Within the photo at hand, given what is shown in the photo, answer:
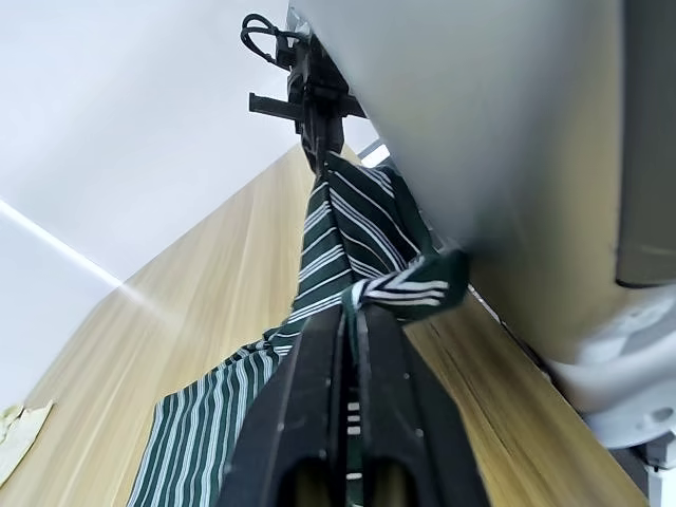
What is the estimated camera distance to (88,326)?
0.796 metres

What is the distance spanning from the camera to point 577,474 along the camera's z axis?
14.2 cm

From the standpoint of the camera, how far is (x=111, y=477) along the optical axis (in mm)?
335

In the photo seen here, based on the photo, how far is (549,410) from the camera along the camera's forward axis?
0.168 m

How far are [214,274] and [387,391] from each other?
547 millimetres

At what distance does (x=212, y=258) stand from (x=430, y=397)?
62.7cm

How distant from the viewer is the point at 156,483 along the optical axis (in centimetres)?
29.1

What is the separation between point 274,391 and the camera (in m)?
0.064

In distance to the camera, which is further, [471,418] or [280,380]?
[471,418]

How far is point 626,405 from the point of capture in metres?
0.191

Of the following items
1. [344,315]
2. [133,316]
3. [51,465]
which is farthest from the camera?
[133,316]

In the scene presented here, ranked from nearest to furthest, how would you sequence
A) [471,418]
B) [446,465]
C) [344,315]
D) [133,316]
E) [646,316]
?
1. [446,465]
2. [344,315]
3. [646,316]
4. [471,418]
5. [133,316]

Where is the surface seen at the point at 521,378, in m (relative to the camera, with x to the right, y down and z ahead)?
(0.102, 0.060, 0.184)

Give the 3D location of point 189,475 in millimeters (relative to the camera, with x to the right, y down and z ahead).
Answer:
(-132, 173, 276)

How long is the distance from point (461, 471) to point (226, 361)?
34.7cm

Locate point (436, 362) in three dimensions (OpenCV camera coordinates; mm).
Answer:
(63, 59, 214)

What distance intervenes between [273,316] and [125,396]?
0.842 feet

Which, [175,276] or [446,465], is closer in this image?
[446,465]

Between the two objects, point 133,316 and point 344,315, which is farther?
point 133,316

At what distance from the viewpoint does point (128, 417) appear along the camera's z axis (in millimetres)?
398

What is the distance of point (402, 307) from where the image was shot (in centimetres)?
9.9

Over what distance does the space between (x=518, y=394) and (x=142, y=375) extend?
476 mm

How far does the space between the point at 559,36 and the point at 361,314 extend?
0.085 m
